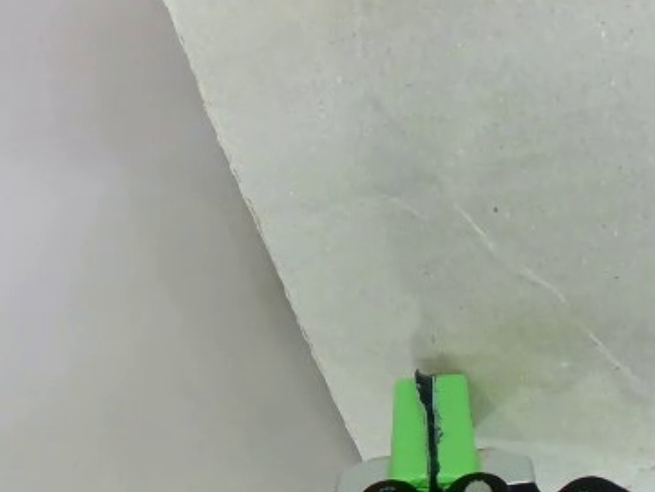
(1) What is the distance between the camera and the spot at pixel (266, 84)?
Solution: I'd estimate 5.7 in.
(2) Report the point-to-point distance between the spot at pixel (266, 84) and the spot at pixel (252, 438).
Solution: 5.9 in or so.
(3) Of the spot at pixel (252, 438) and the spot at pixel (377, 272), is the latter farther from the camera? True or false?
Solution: false
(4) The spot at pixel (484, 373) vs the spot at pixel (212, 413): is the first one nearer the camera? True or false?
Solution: true
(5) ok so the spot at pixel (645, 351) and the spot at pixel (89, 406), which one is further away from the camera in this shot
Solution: The spot at pixel (89, 406), I'd say.
